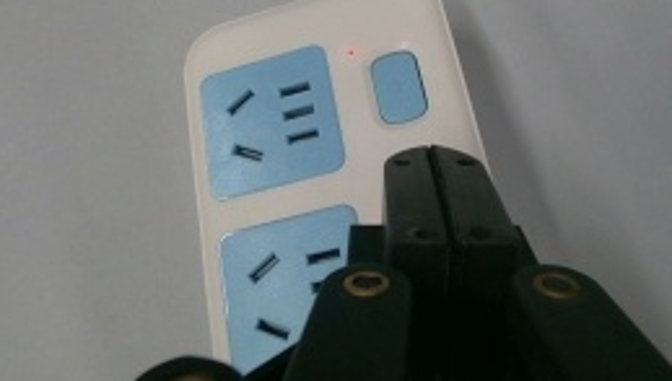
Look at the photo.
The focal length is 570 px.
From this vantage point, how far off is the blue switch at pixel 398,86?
around 13.3cm
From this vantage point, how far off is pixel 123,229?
around 17.9cm
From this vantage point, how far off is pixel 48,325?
around 17.8cm
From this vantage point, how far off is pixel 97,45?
around 19.9cm
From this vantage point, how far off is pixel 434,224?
around 7.8cm
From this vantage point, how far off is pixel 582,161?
around 14.5cm
